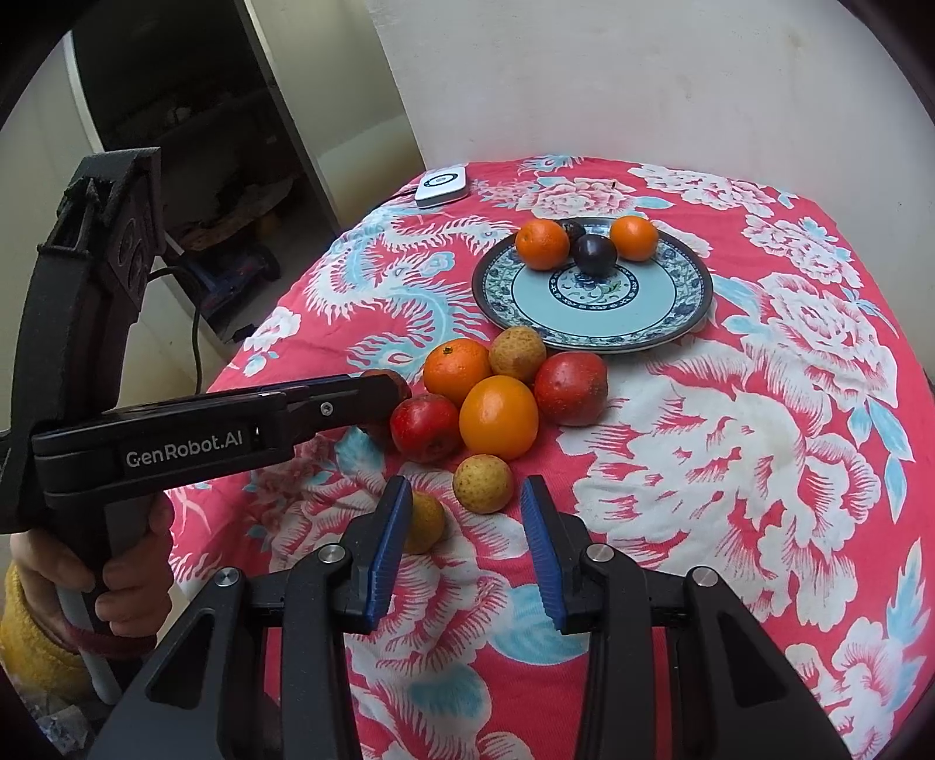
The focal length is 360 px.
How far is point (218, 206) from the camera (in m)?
2.191
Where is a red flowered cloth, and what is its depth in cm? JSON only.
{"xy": [759, 439], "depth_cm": 12.1}
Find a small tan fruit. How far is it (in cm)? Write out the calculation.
Position in the image: (484, 482)
Endpoints: (453, 488), (515, 479)
Size in pixels = √((515 − 453)² + (488 − 479)²) = 63 px
Real size ≈ 2.3 cm
Depth = focal length × real size / size in pixels = 360 × 2.3 / 63 = 13.1 cm
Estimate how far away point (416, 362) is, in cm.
20.5
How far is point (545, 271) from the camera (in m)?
0.225
